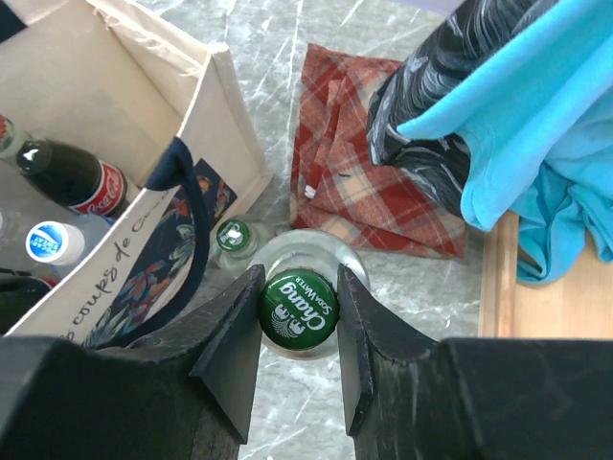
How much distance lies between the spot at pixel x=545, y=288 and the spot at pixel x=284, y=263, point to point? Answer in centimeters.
Roughly 43.2 cm

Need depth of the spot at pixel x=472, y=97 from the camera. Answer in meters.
Roughly 0.219 m

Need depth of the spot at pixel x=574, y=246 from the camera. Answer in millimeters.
Roughly 450 mm

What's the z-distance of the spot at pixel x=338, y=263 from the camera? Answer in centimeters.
Roughly 15.6 cm

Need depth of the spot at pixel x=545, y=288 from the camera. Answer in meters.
Roughly 0.460 m

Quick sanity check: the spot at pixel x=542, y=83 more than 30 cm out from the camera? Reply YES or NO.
NO

